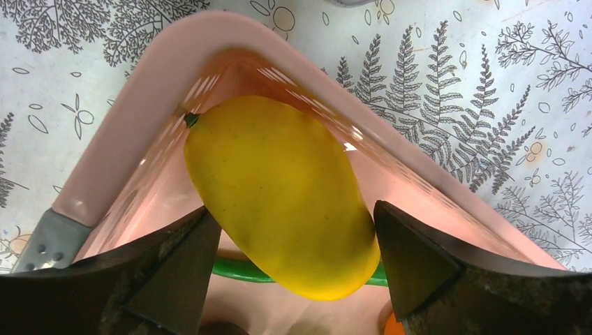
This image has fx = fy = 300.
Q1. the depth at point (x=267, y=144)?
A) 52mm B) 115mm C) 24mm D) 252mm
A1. B

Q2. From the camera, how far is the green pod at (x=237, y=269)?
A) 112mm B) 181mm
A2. B

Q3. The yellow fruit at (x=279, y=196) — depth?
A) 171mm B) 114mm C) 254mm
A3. B

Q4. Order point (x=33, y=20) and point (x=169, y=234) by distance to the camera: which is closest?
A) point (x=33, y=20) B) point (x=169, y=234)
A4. B

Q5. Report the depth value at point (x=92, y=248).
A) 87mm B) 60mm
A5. A

